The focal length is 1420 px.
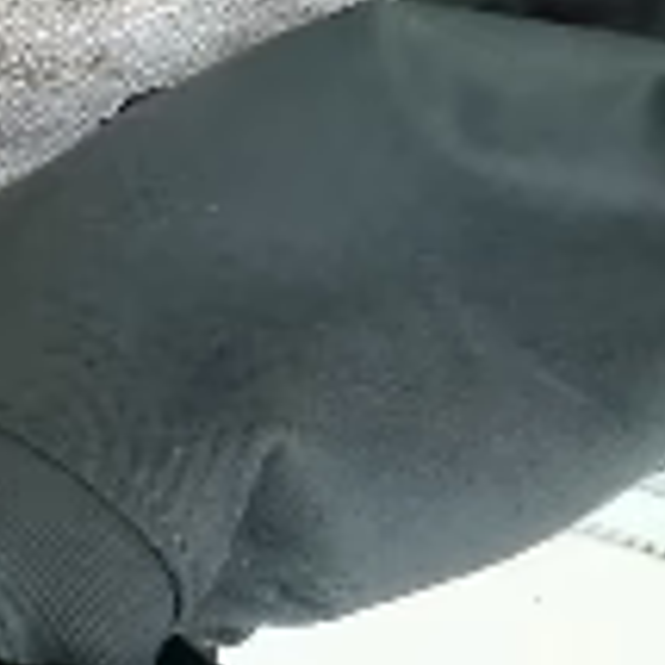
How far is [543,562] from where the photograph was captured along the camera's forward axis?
1.291ft

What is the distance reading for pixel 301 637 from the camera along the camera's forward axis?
40.0 cm

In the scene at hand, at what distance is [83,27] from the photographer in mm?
315

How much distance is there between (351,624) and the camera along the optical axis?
1.308 feet

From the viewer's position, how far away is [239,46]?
31.5 centimetres

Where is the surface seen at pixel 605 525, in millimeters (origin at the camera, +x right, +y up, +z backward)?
(72, -51, -388)

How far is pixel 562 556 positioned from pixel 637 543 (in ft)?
0.063

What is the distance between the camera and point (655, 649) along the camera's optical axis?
0.406 meters

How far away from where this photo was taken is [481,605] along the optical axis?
399 millimetres

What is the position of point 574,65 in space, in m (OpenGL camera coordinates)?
(0.044, 0.048, -0.280)

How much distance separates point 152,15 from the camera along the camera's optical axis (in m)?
0.314

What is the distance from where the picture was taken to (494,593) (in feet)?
1.303

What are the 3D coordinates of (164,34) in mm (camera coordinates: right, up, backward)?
(-37, 64, -315)
